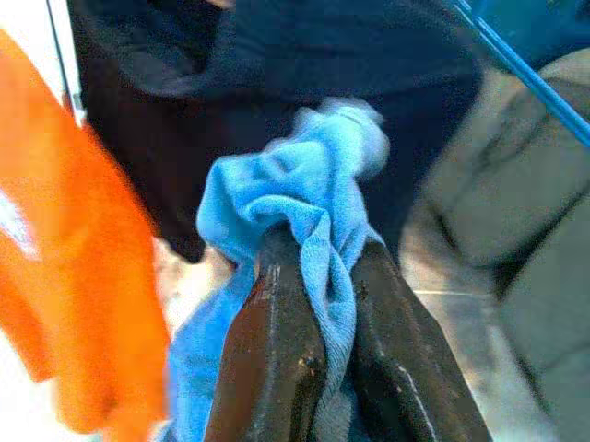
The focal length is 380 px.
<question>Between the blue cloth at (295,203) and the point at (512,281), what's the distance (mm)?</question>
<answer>Estimated: 880 mm.</answer>
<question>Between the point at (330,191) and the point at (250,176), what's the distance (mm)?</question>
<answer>Estimated: 23 mm.</answer>
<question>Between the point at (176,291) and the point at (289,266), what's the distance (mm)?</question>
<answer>Estimated: 752 mm.</answer>
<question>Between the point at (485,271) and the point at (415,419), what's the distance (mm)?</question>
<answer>Estimated: 970 mm.</answer>
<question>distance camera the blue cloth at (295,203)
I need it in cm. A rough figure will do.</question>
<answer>Close to 8 cm.</answer>
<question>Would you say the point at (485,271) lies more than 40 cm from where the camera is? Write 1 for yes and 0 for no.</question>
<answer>1</answer>
